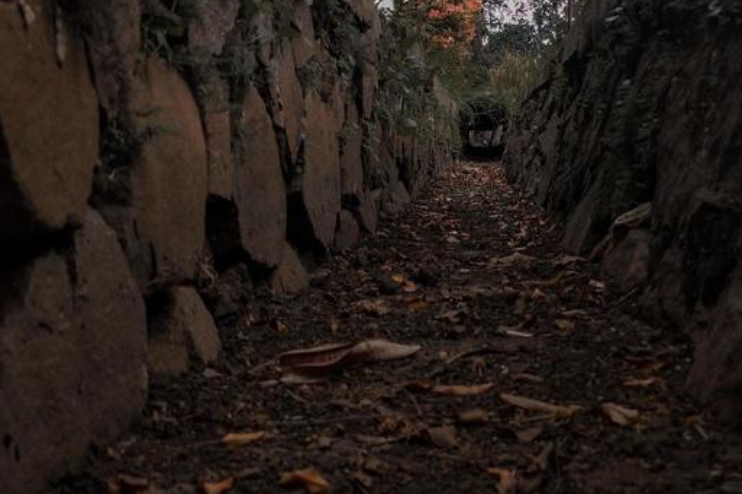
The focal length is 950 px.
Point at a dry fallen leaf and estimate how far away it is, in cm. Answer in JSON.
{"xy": [344, 355], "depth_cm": 113.9}
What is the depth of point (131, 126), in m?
0.93
